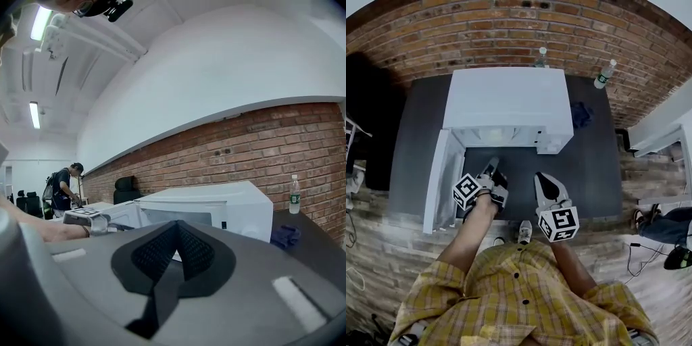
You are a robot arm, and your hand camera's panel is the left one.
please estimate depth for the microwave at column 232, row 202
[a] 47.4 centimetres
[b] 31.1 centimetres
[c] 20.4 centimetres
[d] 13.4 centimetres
c
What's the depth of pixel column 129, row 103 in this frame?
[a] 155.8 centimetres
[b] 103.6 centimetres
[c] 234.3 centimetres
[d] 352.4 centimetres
b
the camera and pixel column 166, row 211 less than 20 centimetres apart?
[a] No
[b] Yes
a
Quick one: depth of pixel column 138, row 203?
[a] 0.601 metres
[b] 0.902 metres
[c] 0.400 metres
c
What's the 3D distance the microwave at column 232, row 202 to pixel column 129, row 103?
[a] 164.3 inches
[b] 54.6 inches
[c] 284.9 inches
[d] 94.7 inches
b
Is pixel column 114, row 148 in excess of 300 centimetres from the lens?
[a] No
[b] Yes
a
